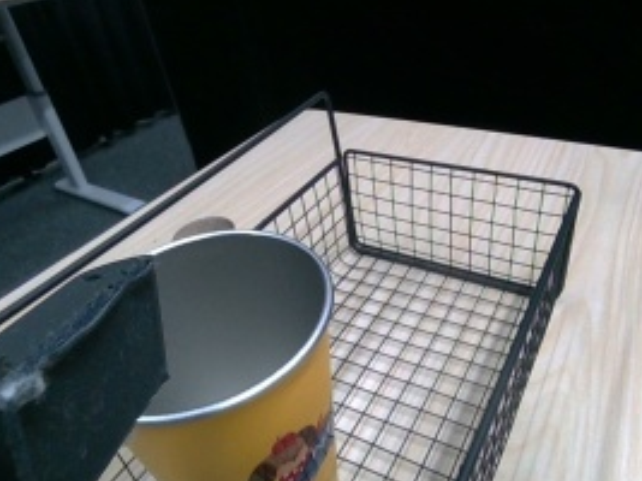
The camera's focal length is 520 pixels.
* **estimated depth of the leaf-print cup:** Leaf-print cup not found
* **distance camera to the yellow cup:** 14.2 centimeters
